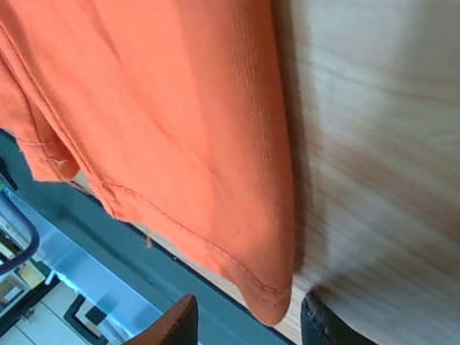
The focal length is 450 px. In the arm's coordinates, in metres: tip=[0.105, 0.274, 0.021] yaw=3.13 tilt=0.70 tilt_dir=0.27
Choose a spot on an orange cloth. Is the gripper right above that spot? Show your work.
Orange cloth: at (129, 74)
Where the gripper would land: (272, 277)
Error right in the image ≈ -0.040 m
Error up in the image ≈ 0.069 m
Image right, in the arm's axes = (cos(yaw), sin(yaw)) = (cos(3.13), sin(3.13)) = (-1.000, 0.012)
Image up, in the arm's axes = (-sin(yaw), cos(yaw)) = (-0.012, -1.000)
Move = error right · image right + error up · image up = -0.040 · (-1.000, 0.012) + 0.069 · (-0.012, -1.000) = (0.039, -0.069) m
Target = tip + move = (0.105, 0.274) + (0.039, -0.069) = (0.144, 0.205) m
Length of the move = √(0.039² + (-0.069)²) = 0.079 m
Lined up (within 0.02 m)? 0.079 ≥ 0.02, so no
